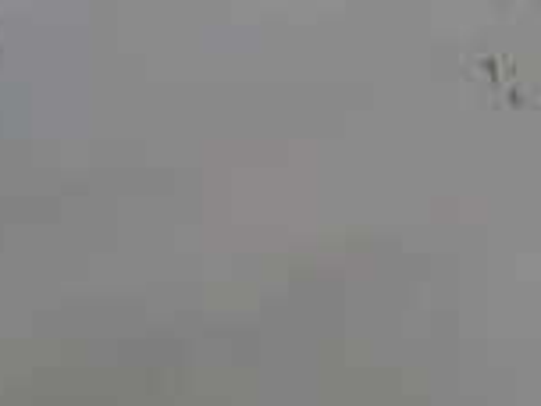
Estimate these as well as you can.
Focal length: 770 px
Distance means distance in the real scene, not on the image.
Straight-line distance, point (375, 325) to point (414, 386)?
roughly 2.2cm
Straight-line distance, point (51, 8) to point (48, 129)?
roughly 3.2cm
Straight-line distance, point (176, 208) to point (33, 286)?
roughly 4.7cm
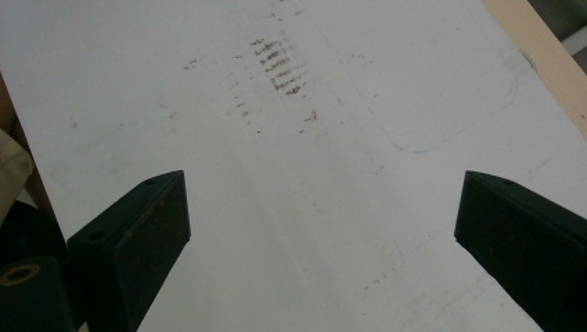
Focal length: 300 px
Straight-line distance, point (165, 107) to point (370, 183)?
roughly 21.0cm
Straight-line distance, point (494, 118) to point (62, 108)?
roughly 43.5cm
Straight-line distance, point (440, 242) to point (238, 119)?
roughly 22.5cm
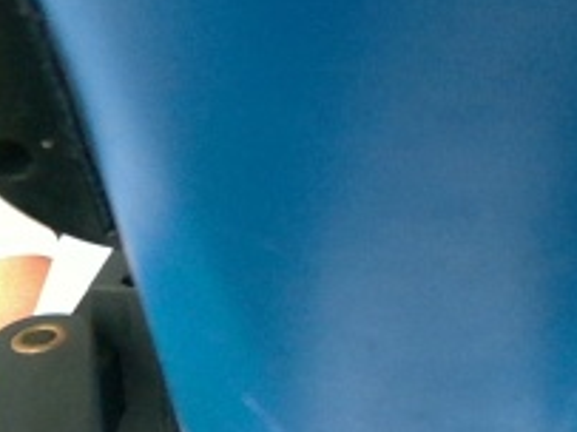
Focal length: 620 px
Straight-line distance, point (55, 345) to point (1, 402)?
roughly 1.0cm
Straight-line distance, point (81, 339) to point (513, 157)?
roughly 5.7cm
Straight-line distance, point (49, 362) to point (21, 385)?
roughly 0.4cm
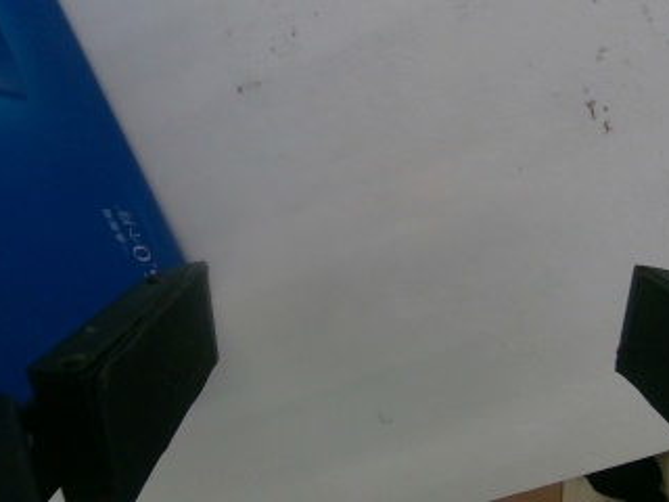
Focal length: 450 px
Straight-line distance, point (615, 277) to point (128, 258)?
roughly 20.1cm
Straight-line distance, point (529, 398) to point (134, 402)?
roughly 19.1cm
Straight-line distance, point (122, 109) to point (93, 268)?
roughly 8.2cm
